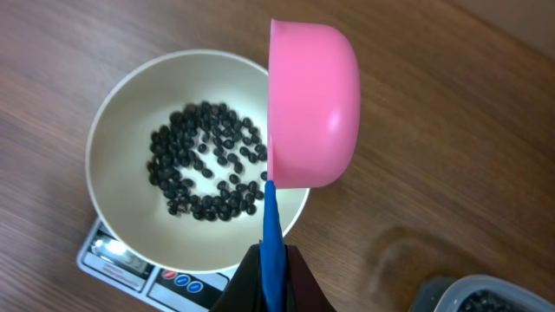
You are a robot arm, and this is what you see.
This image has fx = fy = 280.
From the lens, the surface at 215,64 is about 22 centimetres away.
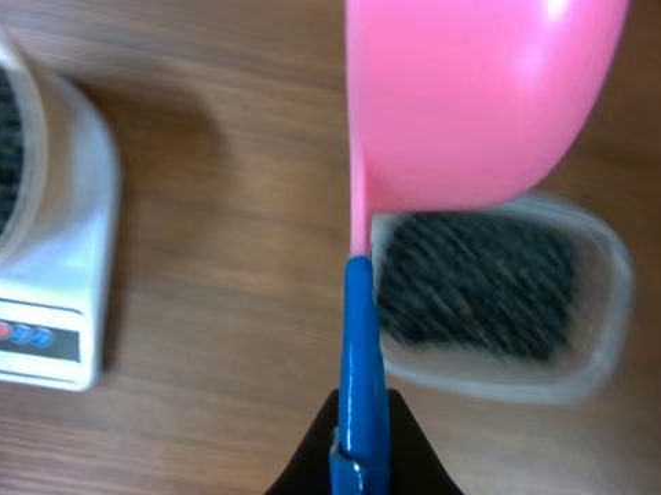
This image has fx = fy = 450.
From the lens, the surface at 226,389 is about 34 centimetres away.
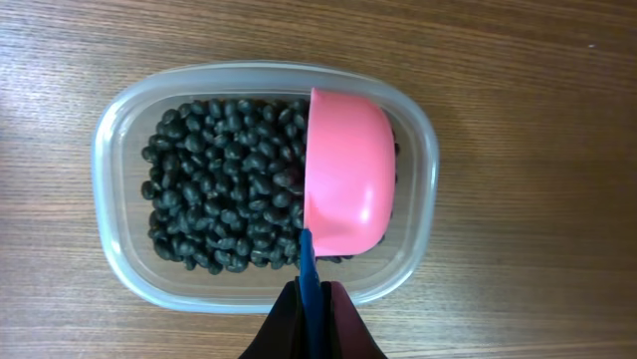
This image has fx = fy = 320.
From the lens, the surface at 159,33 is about 19 centimetres away.
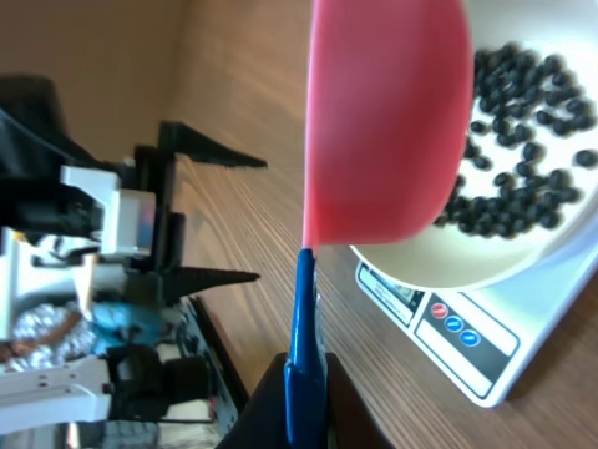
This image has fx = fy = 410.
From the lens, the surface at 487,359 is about 26 centimetres away.
